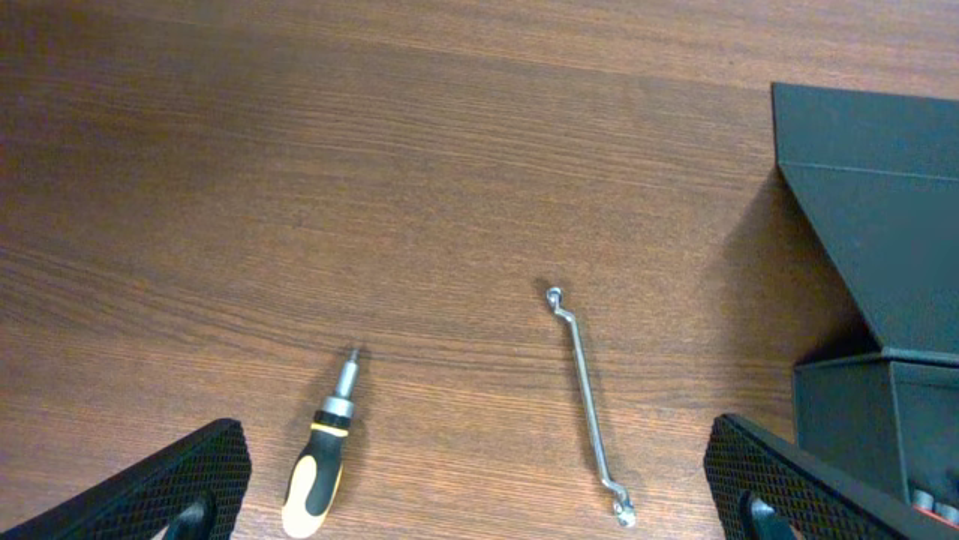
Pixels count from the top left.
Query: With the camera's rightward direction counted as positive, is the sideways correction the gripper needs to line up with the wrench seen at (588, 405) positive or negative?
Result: Positive
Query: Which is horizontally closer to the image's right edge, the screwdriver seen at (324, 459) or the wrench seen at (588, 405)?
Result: The wrench
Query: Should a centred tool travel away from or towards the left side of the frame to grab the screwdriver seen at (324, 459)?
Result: Towards
